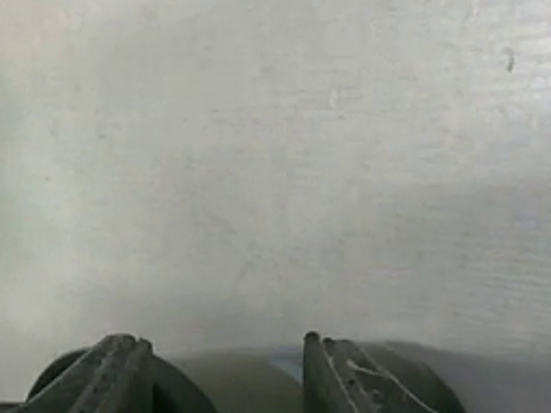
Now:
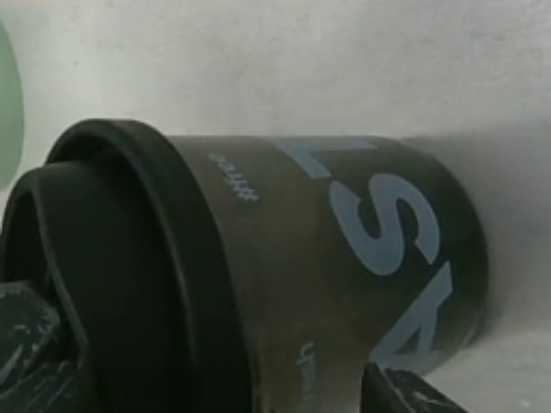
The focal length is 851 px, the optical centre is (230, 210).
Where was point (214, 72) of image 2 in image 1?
[216, 247]
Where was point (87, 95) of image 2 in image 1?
[54, 212]
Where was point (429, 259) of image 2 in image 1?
out of view
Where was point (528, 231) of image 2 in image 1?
out of view
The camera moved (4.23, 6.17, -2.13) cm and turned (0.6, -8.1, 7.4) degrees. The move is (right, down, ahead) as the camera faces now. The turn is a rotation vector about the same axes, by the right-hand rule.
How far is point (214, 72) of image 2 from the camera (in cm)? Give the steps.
Match in image 1: (216, 247)
Lens distortion: small
With the camera's turn undone = (216, 247) rotated by (-0.6, 8.1, -7.4) degrees = (342, 250)
Disparity in y = 250 − 72 = 178 px
Pixels from centre = 250 − 210 = 40 px
Depth = (focal length × move down − pixels from centre × move ahead) / disparity = (851 × 6.17 − 40 × (-2.13)) / 178 = (5250.67 − (-85.2)) / 178 = 5335.87 / 178 = 30.0 cm
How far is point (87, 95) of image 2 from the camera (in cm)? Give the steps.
Match in image 1: (54, 212)
Lens distortion: small
With the camera's turn undone = (54, 212) rotated by (-0.6, 8.1, -7.4) degrees = (179, 235)
Disparity in y = 235 − 95 = 140 px
Pixels from centre = 235 − 210 = 25 px
Depth = (focal length × move down − pixels from centre × move ahead) / disparity = (851 × 6.17 − 25 × (-2.13)) / 140 = (5250.67 − (-53.25)) / 140 = 5303.92 / 140 = 37.9 cm
